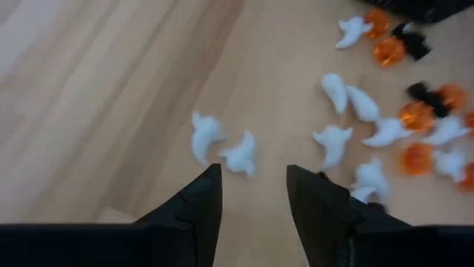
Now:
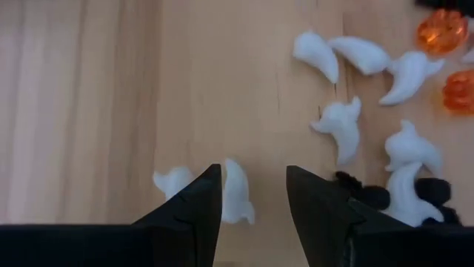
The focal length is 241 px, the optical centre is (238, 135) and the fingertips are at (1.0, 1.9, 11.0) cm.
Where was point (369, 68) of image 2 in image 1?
[364, 116]
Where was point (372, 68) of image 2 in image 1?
[366, 117]
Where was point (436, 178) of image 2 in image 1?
[378, 203]
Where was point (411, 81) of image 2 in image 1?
[386, 136]
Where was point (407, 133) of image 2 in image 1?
[374, 168]
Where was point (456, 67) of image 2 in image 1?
[417, 140]
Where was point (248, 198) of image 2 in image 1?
[253, 159]
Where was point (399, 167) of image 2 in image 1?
[360, 188]
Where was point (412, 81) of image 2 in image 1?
[387, 137]
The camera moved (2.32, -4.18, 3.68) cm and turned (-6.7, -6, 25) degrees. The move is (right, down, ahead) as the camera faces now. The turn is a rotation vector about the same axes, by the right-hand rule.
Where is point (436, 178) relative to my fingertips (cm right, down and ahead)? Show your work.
Match in image 1: (378, 203)
Lens distortion: small
With the camera's turn undone = (378, 203) rotated by (6.7, 6, -25) degrees = (423, 104)
Parallax in y = 104 − 178 = -74 px
Pixels from centre = 104 − 135 = -31 px
Depth = (focal length × move down − pixels from centre × move ahead) / parallax = (241 × (-4.18) − (-31) × 3.68) / (-74) = (-1007.38 − (-114.08)) / (-74) = -893.3 / (-74) = 12.1 cm
Right of the camera ≈ 10.1 cm
Down from the camera ≈ 2.2 cm
Offset = (right, down, depth) − fingertips = (10.1, 2.2, 12.1) − (1.0, 1.9, 11.0) = (9.1, 0.3, 1.1) cm
Between the fingers? no
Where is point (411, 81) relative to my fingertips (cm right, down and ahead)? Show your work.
Match in image 1: (386, 136)
Lens distortion: small
With the camera's turn undone = (386, 136) rotated by (6.7, 6, -25) degrees = (405, 33)
Parallax in y = 33 − 81 = -48 px
Pixels from centre = 33 − 135 = -102 px
Depth = (focal length × move down − pixels from centre × move ahead) / parallax = (241 × (-4.18) − (-102) × 3.68) / (-48) = (-1007.38 − (-375.36)) / (-48) = -632.02 / (-48) = 13.2 cm
Right of the camera = (x − centre x) × depth / focal length = (411 − 238) × 13.2 / 241 = 9.5 cm
Down from the camera = (y − centre y) × depth / focal length = (81 − 135) × 13.2 / 241 = -3.0 cm
Offset = (right, down, depth) − fingertips = (9.5, -3.0, 13.2) − (1.0, 1.9, 11.0) = (8.5, -4.9, 2.2) cm
Between the fingers? no
